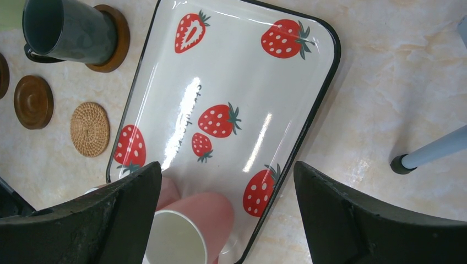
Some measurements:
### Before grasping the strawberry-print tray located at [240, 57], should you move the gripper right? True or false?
true

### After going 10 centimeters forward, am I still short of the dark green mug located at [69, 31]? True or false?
true

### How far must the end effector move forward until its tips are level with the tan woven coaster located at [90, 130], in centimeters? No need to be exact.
around 20 centimeters

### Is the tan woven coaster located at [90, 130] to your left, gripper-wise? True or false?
true

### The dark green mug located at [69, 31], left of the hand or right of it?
left

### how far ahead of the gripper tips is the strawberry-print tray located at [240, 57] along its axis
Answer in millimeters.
around 200 millimeters

